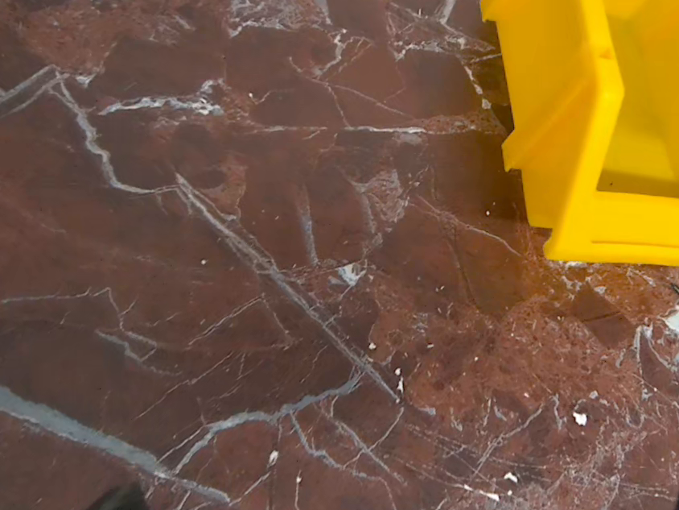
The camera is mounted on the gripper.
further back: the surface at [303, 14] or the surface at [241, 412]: The surface at [303, 14]
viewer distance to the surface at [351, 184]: 271mm
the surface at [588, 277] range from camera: 266mm
